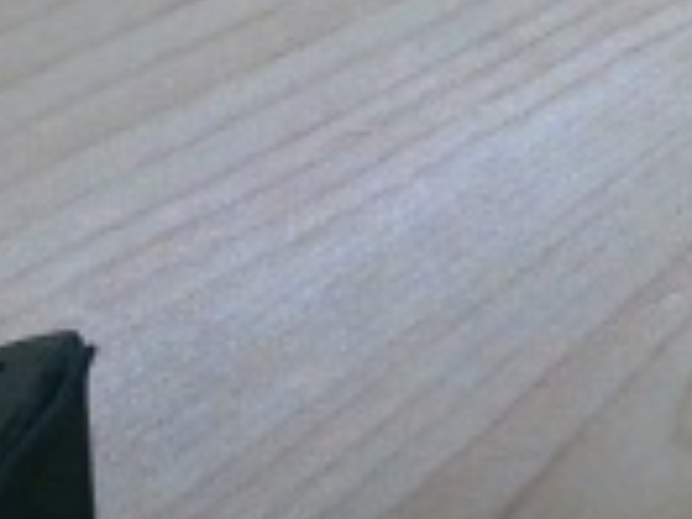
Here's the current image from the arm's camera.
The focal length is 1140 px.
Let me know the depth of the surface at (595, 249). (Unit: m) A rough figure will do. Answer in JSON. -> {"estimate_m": 0.14}
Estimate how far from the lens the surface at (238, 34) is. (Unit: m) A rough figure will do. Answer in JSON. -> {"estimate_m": 0.16}
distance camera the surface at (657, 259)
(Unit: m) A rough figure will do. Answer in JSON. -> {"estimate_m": 0.14}
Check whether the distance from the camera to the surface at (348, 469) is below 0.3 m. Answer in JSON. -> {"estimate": true}
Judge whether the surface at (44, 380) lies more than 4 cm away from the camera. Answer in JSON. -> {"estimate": true}
